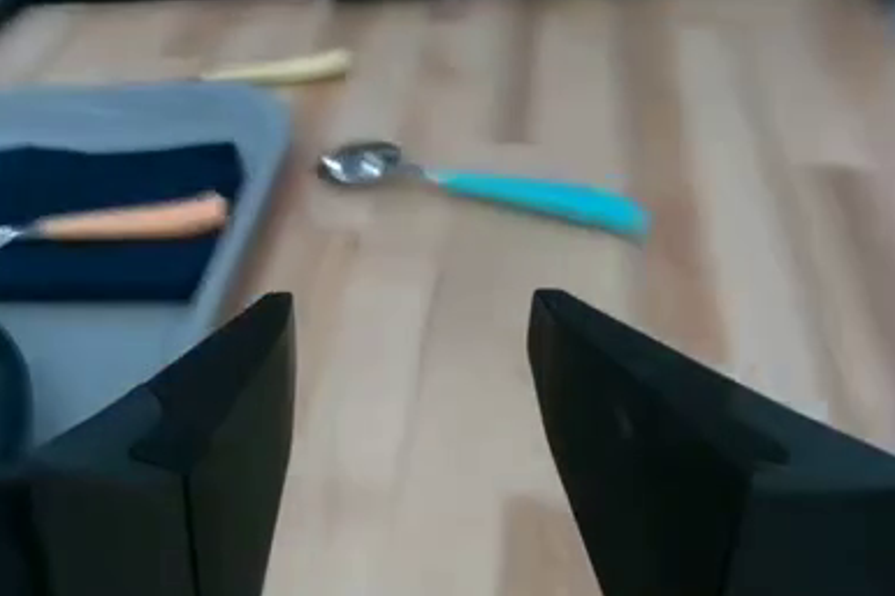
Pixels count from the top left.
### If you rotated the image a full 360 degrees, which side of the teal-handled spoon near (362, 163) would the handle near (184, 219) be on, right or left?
Left.

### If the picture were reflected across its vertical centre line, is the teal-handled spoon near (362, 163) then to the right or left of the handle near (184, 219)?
Left.

